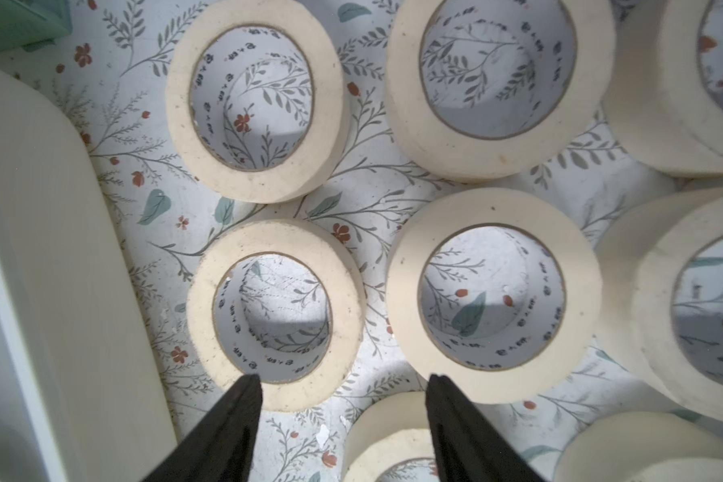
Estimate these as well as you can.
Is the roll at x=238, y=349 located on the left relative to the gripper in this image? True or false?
true
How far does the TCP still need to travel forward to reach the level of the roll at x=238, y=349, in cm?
Something like 7.4 centimeters.
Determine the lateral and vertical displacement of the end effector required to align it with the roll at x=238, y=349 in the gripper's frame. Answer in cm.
It's 7.7 centimeters to the left and 6.4 centimeters down.
